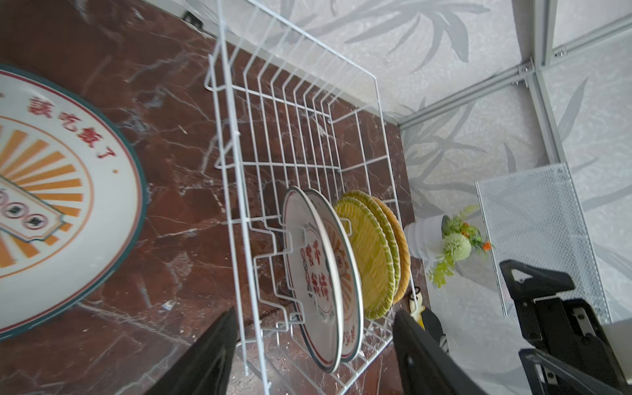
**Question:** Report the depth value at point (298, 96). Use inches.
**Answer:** Looks like 18.2in.

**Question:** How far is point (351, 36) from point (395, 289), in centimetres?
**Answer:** It comes to 45.1cm.

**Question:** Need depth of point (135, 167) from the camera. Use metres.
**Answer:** I'd estimate 0.231m.

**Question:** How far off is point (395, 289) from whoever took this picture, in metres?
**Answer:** Roughly 0.304m.

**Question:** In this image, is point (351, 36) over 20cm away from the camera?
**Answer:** Yes.

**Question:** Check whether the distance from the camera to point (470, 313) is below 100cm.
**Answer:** Yes.

